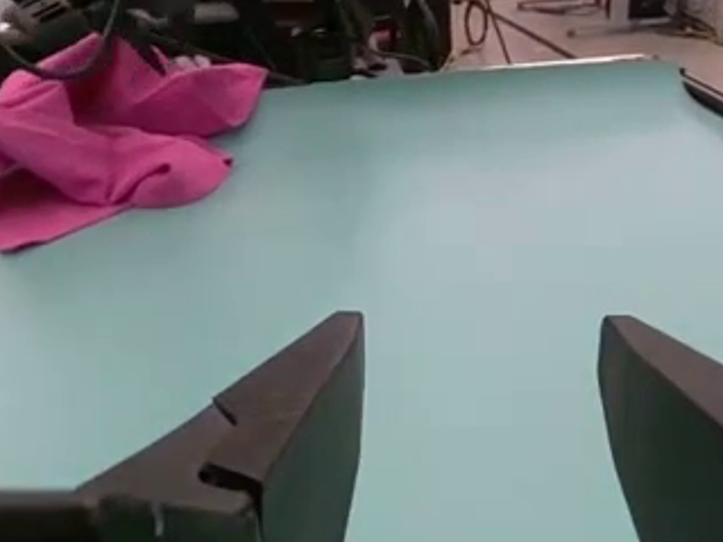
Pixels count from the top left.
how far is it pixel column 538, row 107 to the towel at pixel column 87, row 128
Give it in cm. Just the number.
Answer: 41.7
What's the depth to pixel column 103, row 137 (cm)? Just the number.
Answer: 58.7
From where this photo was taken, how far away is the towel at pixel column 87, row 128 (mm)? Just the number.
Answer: 612
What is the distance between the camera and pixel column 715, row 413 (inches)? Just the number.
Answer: 2.8
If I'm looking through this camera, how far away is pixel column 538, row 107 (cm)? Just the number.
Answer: 71.9
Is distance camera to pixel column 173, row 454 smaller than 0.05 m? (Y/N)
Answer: N
